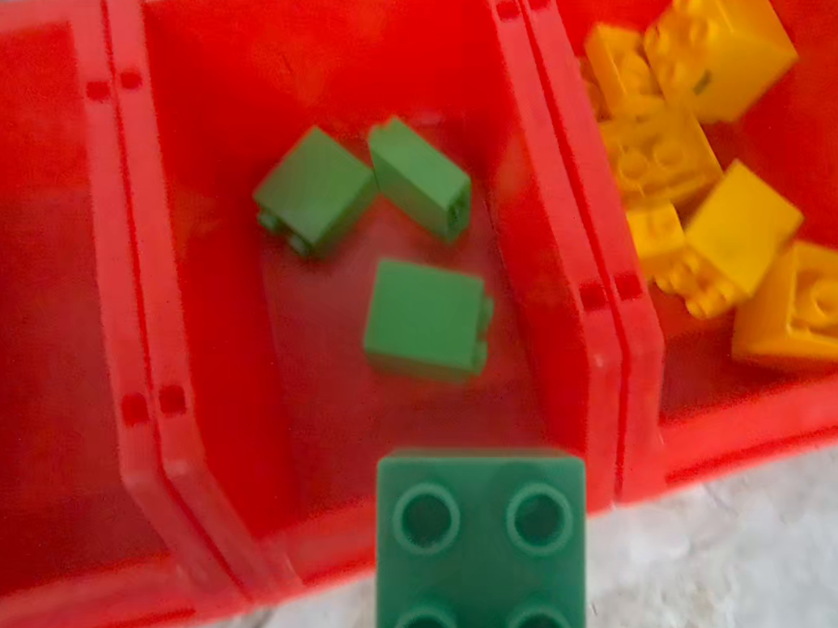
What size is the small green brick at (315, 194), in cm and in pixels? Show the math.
True span: about 4.0 cm
Edge pixels: (281, 234), (350, 154)
Span in pixels = sqrt((350 - 281)^2 + (234 - 154)^2) = 106 px
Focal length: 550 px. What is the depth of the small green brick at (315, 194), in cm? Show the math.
Distance from the camera = focal length * true span / span in pixels = 550 * 4.0 / 106 = 20.8 cm
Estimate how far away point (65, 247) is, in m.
0.22
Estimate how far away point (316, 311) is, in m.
0.22
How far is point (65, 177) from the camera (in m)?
0.22
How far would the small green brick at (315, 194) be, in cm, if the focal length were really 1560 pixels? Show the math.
Distance from the camera = focal length * true span / span in pixels = 1560 * 4.0 / 106 = 58.9 cm
